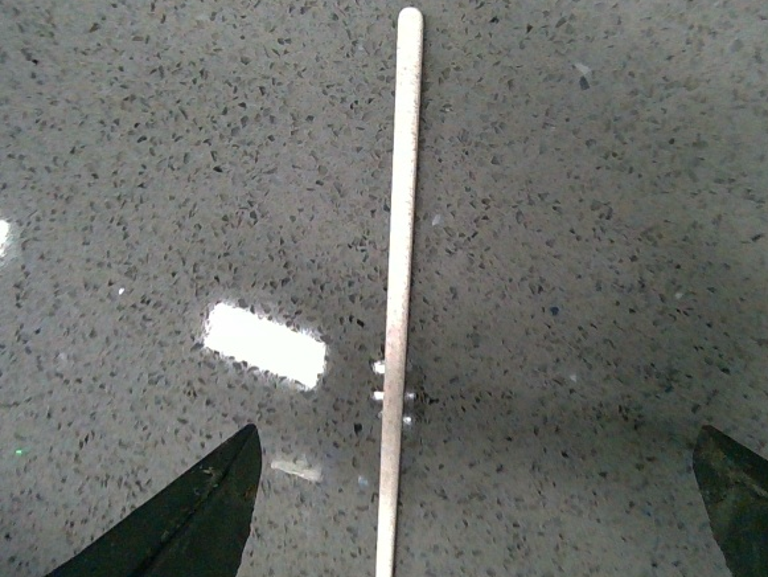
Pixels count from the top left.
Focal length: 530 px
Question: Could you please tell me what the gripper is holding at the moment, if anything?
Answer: Nothing at the moment

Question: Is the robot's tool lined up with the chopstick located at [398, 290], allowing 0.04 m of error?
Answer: Yes

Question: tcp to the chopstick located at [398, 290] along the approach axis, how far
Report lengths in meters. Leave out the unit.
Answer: 0.06

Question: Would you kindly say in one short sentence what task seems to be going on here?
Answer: The open gripper seems to be lining up to pick up a thin, pale stick.

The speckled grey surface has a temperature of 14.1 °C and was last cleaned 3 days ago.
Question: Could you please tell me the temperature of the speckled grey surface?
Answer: 14.1 °C

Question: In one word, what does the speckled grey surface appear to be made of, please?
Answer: Stone

